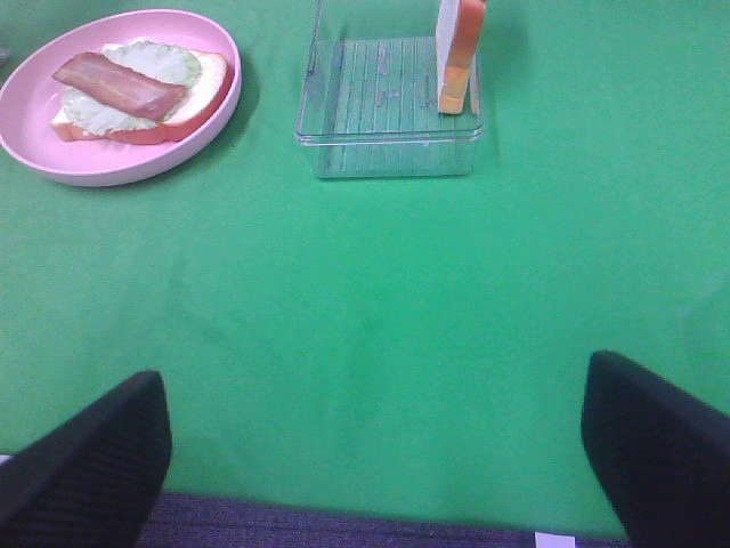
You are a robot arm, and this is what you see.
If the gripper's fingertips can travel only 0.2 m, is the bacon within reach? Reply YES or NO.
NO
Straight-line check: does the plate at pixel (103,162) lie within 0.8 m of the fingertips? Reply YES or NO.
YES
